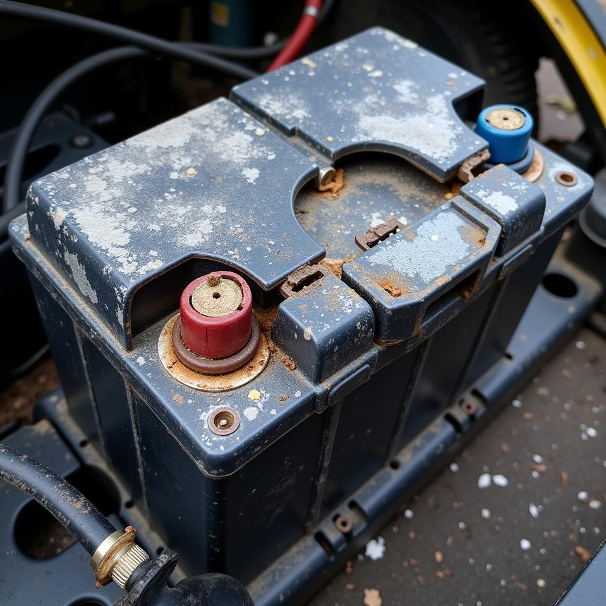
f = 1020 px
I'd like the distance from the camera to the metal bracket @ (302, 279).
44.3 cm
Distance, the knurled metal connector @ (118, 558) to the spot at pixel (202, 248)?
13.7 cm
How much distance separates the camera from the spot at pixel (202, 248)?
44.6 cm
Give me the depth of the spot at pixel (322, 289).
44.2 cm
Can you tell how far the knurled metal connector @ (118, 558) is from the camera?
42.7 cm
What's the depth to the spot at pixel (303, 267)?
44.7 cm
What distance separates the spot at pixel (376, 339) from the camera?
45.8 cm
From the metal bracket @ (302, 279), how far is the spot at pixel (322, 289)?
1.0 cm
